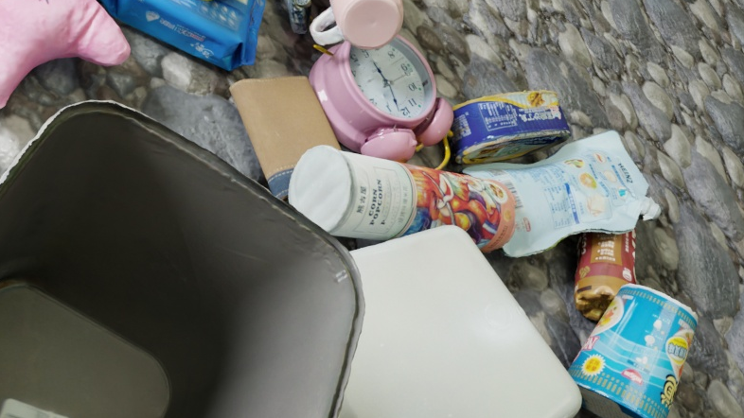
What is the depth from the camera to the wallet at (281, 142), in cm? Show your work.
Edges: (236, 81), (286, 200)
True size parallel to the image plane ≈ 11.2 cm
Apparent size = sqrt((286 - 236)^2 + (200 - 81)^2) = 129 px
Focal length ≈ 870 px
Distance = focal length * true size / apparent size = 870 * 11.2 / 129 = 75.5 cm
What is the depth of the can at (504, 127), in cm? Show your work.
Edges: (451, 141), (567, 121)
True size parallel to the image plane ≈ 11.9 cm
Apparent size = sqrt((567 - 451)^2 + (141 - 121)^2) = 118 px
Distance = focal length * true size / apparent size = 870 * 11.9 / 118 = 87.7 cm
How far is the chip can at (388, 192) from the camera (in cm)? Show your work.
Edges: (288, 182), (515, 228)
True size parallel to the image plane ≈ 19.7 cm
Apparent size = sqrt((515 - 288)^2 + (228 - 182)^2) = 232 px
Distance = focal length * true size / apparent size = 870 * 19.7 / 232 = 73.9 cm
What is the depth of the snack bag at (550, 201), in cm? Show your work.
Edges: (502, 249), (660, 207)
True size parallel to the image plane ≈ 16.1 cm
Apparent size = sqrt((660 - 502)^2 + (249 - 207)^2) = 163 px
Distance = focal length * true size / apparent size = 870 * 16.1 / 163 = 85.9 cm
